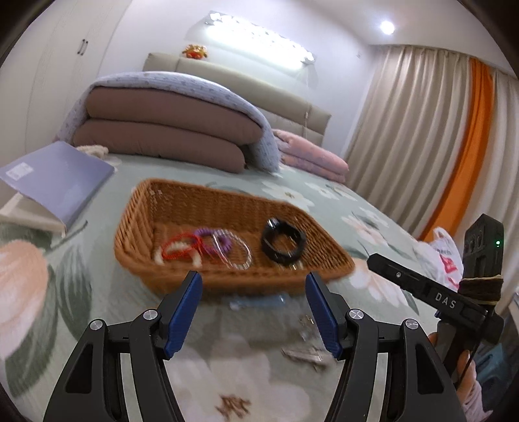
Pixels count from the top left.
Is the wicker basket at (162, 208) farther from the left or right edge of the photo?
right
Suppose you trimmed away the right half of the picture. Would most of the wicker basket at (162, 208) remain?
yes
